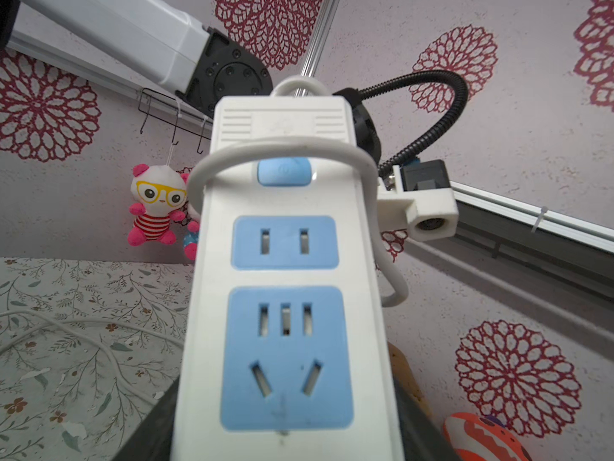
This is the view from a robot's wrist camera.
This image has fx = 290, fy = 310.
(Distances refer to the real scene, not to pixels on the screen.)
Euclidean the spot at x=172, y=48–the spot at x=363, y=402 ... 26.6 cm
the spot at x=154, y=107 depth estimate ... 64.7 cm
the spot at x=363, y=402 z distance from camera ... 8.0 cm
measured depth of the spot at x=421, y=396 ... 46.8 cm
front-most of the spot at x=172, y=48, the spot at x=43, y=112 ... The spot at x=172, y=48
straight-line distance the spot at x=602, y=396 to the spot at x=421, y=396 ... 25.3 cm
